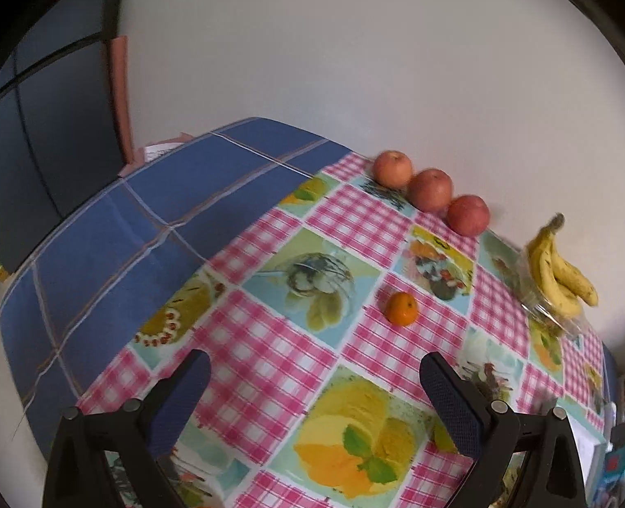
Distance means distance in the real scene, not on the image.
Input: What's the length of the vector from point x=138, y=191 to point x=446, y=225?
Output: 51.0 cm
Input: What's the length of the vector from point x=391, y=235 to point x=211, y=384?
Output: 27.7 cm
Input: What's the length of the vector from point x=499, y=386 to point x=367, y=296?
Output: 20.6 cm
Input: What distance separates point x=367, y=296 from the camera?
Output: 26.4 cm
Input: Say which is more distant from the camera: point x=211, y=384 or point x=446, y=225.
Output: point x=446, y=225
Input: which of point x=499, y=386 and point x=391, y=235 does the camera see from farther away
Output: point x=391, y=235
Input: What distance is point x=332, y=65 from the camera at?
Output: 40.1 cm
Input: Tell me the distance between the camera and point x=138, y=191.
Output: 32.3 cm
